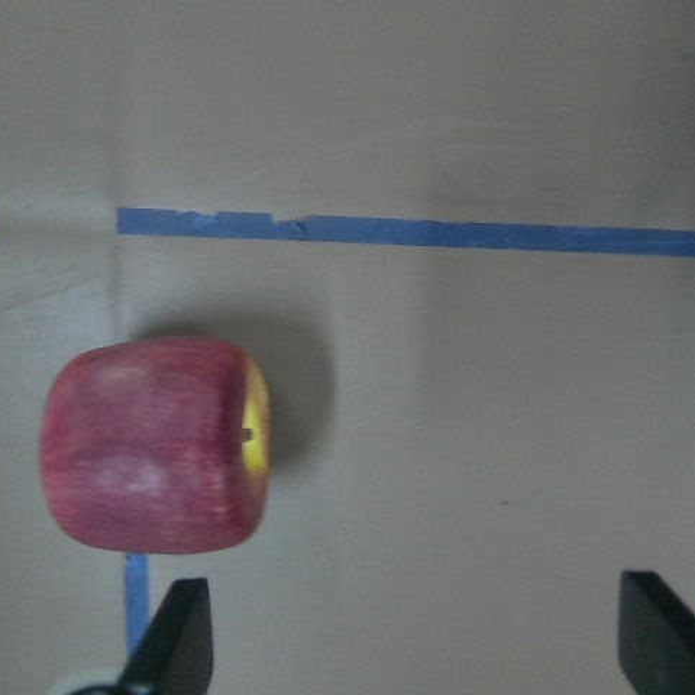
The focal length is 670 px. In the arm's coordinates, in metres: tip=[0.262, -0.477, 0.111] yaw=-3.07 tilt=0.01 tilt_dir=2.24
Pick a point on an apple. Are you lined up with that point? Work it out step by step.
Apple: at (157, 426)
Spot straight below the gripper: (389, 455)
Gap right in the image ≈ -0.074 m
Gap up in the image ≈ 0.029 m
Image right, in the arm's axes = (cos(yaw), sin(yaw)) = (cos(-3.07), sin(-3.07)) = (-0.997, -0.072)
Image up, in the arm's axes = (-sin(yaw), cos(yaw)) = (0.072, -0.997)
Move = gap right · image right + gap up · image up = -0.074 · (-0.997, -0.072) + 0.029 · (0.072, -0.997) = (0.076, -0.024) m
New position = tip + move = (0.262, -0.477) + (0.076, -0.024) = (0.338, -0.501) m
Length of the move = √(0.076² + (-0.024)²) = 0.080 m
Lined up (within 0.02 m)? 0.080 ≥ 0.02, so no
